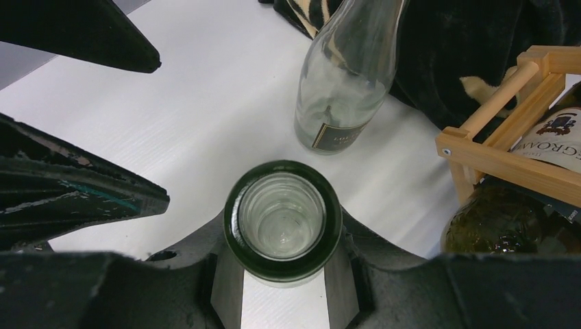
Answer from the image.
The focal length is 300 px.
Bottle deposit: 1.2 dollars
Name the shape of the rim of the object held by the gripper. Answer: Round
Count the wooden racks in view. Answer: One
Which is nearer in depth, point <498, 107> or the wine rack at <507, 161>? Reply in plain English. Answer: I'd say the wine rack at <507, 161>.
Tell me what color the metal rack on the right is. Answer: The rack is wooden, not metal; it's light brown.
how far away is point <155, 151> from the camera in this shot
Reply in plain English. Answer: About 380 millimeters from the camera.
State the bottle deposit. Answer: 1.2 dollars
